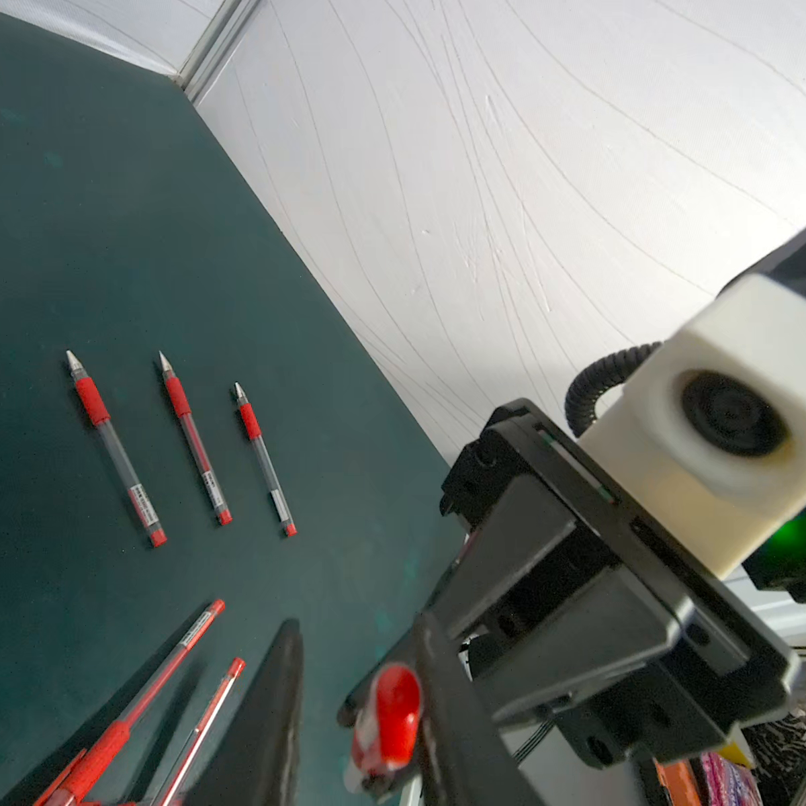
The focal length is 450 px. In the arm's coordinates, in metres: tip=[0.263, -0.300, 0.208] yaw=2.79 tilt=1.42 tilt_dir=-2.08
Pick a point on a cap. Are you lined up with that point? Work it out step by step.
Cap: pixel (386, 719)
Where the gripper would land if it went straight down: (10, 804)
Error right in the picture: about 0.004 m
Error up in the picture: about -0.013 m (as if seen from straight overhead; perspective puts the point's pixel above the landing spot)
Picture right, in the arm's axes = (cos(yaw), sin(yaw)) = (cos(2.79), sin(2.79)) = (-0.939, 0.344)
Picture up, in the arm's axes = (-sin(yaw), cos(yaw)) = (-0.344, -0.939)
Move = error right * picture right + error up * picture up = 0.004 * (-0.939, 0.344) + (-0.013) * (-0.344, -0.939) = (0.001, 0.014) m
Goal = tip + move = (0.263, -0.300) + (0.001, 0.014) = (0.264, -0.286) m
Length of the move = sqrt(0.001^2 + 0.014^2) = 0.014 m
Lined up (within 0.02 m)? 0.014 < 0.02, so yes
